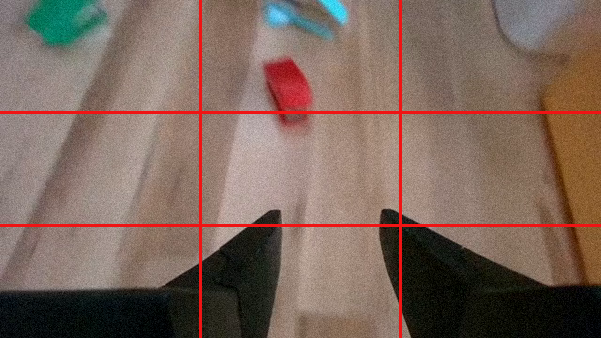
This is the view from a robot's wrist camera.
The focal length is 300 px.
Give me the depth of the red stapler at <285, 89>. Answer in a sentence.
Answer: The red stapler at <285, 89> sits about 163 mm away.
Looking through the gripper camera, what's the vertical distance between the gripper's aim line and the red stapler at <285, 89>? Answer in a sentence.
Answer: Jog 38 mm up.
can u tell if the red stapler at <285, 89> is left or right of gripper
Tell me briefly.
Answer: Left!
